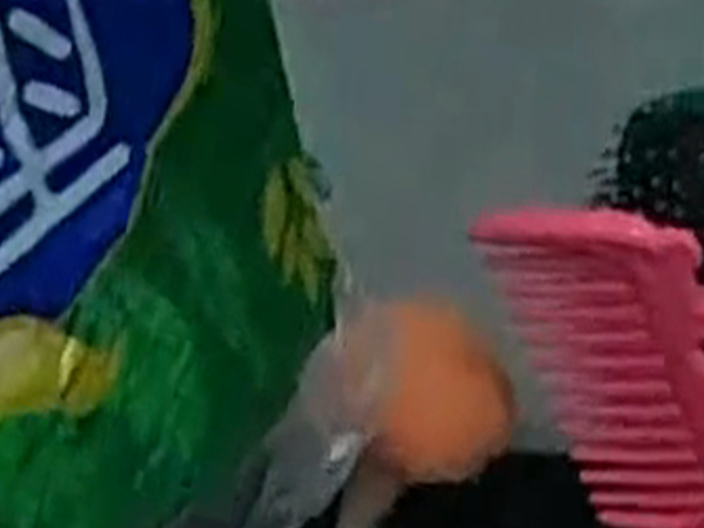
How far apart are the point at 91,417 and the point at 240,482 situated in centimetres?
4.8

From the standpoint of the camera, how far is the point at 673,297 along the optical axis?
1.272ft

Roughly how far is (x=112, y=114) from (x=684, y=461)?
0.18 meters

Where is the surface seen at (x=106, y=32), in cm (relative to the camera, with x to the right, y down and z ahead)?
(-4.9, -4.7, 33.8)

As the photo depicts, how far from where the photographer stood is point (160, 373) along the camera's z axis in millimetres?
344

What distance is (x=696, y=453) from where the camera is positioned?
429mm

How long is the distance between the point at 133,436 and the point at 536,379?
0.429 feet

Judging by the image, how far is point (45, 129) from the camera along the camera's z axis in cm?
32.5

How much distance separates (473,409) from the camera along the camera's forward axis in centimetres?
44.1

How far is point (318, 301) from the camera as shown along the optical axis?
40.0cm

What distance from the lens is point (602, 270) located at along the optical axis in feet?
1.28

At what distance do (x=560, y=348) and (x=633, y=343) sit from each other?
0.065 ft

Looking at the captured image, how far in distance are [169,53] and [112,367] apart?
68mm

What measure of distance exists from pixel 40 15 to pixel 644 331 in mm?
167

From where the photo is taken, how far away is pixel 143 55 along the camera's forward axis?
1.139 feet

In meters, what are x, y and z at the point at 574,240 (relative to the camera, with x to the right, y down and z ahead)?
(0.052, -0.005, 0.385)

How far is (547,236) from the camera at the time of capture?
1.268ft

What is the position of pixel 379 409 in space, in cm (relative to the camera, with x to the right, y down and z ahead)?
(0.7, 3.8, 43.6)
